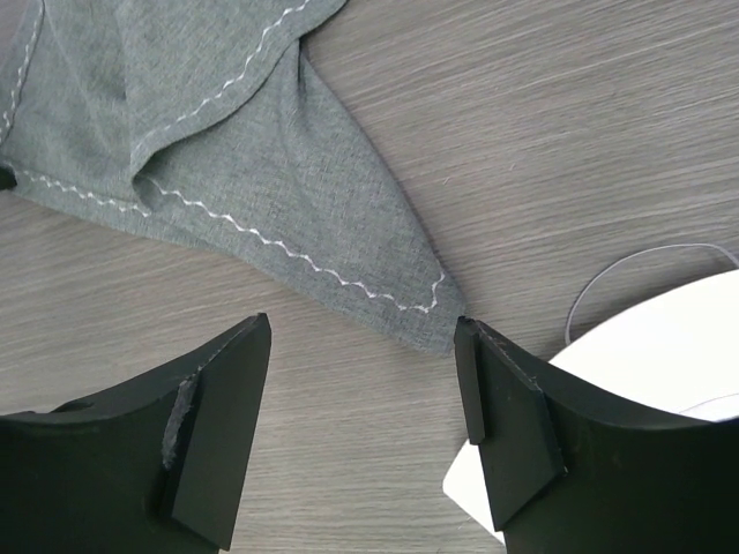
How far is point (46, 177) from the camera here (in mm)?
382

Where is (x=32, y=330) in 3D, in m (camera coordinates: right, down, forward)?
(-0.284, 0.046, 0.376)

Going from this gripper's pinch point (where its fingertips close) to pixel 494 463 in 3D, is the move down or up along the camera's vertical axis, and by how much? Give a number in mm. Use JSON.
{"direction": "down", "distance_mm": 28}

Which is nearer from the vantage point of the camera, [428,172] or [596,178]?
[596,178]

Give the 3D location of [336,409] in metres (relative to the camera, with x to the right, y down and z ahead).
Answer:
(-0.022, 0.084, 0.286)

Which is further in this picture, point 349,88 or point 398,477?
point 349,88

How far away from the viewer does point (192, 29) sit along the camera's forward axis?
32.5 centimetres

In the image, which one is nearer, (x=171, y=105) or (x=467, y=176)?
(x=467, y=176)

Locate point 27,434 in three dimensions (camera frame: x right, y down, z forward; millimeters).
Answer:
(-36, 16, 46)

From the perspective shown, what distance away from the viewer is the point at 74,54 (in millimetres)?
375

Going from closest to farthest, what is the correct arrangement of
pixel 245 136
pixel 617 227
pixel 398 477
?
pixel 617 227 → pixel 398 477 → pixel 245 136

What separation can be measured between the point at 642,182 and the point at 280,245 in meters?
0.221

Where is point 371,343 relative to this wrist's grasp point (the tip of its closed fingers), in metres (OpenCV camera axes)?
(0.003, 0.024, 0.133)

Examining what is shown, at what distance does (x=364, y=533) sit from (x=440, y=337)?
0.130m

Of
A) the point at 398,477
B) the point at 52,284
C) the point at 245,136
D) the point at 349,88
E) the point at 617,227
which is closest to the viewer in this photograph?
the point at 617,227

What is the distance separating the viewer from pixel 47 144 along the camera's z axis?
38.4cm

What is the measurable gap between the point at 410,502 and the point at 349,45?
0.295 m

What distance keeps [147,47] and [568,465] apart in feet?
1.297

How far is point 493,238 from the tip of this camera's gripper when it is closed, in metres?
0.143

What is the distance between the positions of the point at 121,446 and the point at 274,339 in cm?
24.4

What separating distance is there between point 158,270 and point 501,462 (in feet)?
1.002

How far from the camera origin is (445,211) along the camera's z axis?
27.4 centimetres

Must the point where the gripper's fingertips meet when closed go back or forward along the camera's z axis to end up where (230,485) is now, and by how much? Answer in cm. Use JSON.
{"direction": "back", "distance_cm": 3.9}

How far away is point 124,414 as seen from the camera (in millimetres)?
67

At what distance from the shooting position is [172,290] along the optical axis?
1.093 feet

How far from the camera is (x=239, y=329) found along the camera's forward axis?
129 mm

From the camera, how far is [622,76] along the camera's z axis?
249mm
